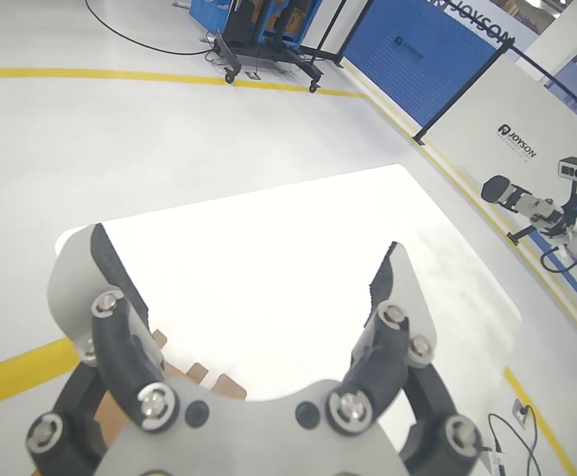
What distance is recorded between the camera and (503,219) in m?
2.858

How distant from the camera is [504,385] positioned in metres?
1.559

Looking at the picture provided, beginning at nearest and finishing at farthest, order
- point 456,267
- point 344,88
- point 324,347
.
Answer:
point 324,347 < point 456,267 < point 344,88

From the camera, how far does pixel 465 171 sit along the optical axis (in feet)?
9.617

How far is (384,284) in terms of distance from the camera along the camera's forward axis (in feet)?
0.371

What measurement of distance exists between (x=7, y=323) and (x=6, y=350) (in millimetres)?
79

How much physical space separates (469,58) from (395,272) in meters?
3.504

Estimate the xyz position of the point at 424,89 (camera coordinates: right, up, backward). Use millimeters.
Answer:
(1507, 1642, -2953)

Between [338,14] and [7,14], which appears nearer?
[7,14]

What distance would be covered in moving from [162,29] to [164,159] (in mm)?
1641

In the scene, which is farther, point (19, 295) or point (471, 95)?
point (471, 95)

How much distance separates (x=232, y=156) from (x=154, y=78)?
0.794 meters

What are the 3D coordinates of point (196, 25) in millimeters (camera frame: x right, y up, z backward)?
(-885, 2096, -2335)

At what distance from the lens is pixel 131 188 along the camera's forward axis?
1070mm

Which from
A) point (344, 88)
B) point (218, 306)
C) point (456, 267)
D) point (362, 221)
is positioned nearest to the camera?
point (218, 306)

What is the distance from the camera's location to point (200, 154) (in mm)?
1385

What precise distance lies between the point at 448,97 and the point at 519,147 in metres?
0.834

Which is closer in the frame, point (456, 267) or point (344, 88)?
point (456, 267)

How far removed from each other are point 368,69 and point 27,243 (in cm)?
383.9

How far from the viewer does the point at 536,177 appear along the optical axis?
2.517 meters

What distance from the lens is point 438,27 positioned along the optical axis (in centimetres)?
266.8

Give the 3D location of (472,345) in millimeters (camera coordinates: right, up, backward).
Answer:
(411, -240, -616)

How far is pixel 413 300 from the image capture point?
104 millimetres
